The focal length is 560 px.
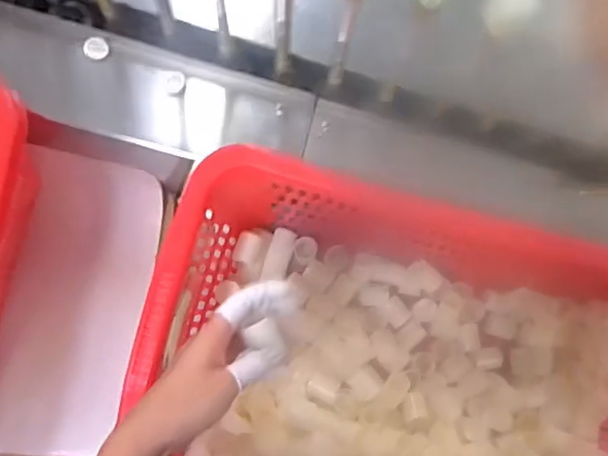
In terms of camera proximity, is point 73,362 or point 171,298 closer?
point 171,298

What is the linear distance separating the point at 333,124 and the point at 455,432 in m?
0.36

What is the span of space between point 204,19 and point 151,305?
0.83 m

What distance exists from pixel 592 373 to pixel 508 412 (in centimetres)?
10.7

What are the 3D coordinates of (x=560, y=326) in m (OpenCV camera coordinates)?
(0.314, 0.120, 0.648)

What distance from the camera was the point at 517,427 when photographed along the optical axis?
2.038ft

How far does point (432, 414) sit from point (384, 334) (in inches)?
4.37

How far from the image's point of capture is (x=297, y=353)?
2.083ft

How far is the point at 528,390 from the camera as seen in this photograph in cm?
63.6

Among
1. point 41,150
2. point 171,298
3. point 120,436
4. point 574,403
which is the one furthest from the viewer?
point 41,150

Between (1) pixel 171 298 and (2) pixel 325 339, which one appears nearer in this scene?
(1) pixel 171 298

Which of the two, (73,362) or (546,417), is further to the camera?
(73,362)

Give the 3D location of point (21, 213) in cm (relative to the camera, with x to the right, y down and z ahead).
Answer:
(-30.8, -1.1, 67.3)

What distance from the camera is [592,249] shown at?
64.2 cm

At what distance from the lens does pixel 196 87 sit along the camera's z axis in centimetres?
67.5

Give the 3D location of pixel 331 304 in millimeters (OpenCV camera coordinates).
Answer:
(35, 94, 667)

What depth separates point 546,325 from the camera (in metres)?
0.65

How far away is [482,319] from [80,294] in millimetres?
488

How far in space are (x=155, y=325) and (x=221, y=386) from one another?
0.13m

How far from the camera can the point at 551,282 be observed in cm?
67.1

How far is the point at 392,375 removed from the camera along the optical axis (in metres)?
0.64

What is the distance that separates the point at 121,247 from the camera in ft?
2.30

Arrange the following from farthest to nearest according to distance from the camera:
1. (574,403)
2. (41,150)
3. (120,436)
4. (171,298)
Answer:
(41,150), (574,403), (171,298), (120,436)
